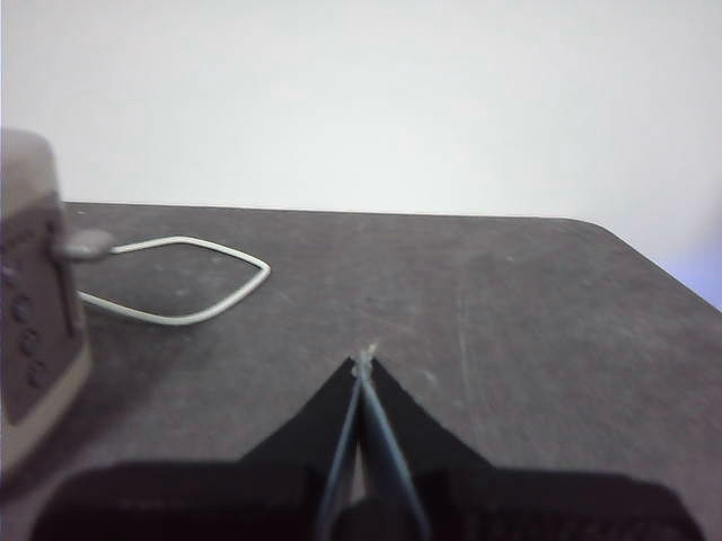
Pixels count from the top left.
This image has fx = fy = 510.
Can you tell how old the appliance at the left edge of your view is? No, the photo can't show that.
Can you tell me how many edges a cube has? A cube has twelve edges.
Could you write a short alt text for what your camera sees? A robot gripper faces a dark tabletop with a pale appliance and its cord at the left, against a white wall.
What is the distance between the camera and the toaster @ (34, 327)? 279 millimetres
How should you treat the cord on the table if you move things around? Avoid snagging or pulling it.
